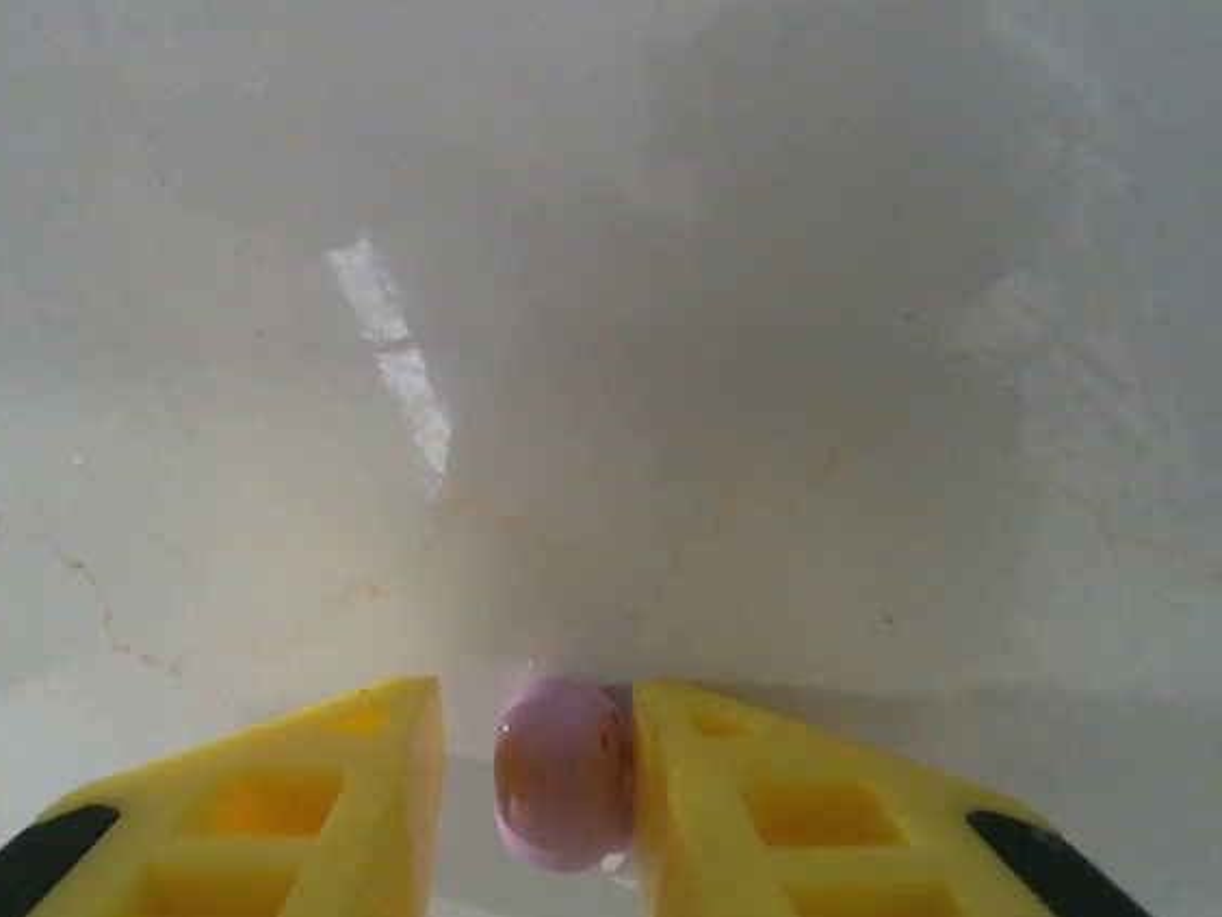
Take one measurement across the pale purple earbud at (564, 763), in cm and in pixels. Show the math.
Physical size: about 2.1 cm
Opposite edges: (564, 679), (564, 872)
Apparent size = 872 - 679 = 193 px
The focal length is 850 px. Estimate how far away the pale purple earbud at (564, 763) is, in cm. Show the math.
Distance from the camera = focal length * physical size / apparent size = 850 * 2.1 / 193 = 9.2 cm
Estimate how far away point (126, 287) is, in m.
0.10
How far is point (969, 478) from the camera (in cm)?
8.0
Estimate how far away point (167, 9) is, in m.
0.09
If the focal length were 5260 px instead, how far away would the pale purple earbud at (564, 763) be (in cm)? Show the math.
Distance from the camera = focal length * physical size / apparent size = 5260 * 2.1 / 193 = 57.2 cm
